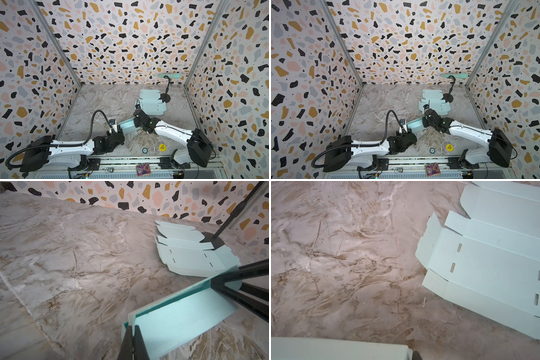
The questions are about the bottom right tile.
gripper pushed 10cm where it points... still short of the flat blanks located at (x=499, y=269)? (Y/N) Y
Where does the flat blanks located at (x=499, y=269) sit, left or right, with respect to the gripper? Right
